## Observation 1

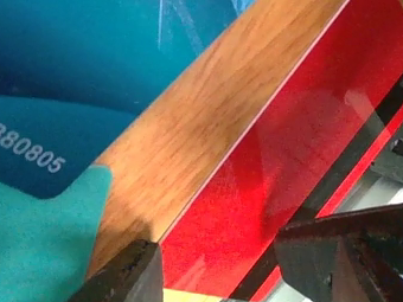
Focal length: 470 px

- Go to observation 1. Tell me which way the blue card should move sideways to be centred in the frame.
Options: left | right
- right
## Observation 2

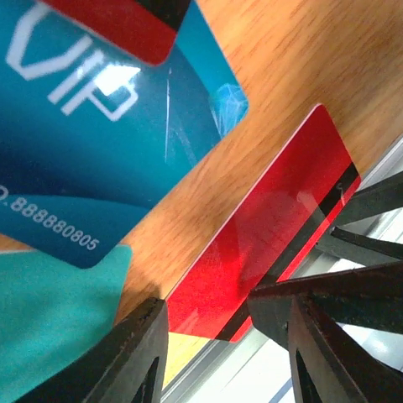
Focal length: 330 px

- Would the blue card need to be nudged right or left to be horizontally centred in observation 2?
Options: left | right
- right
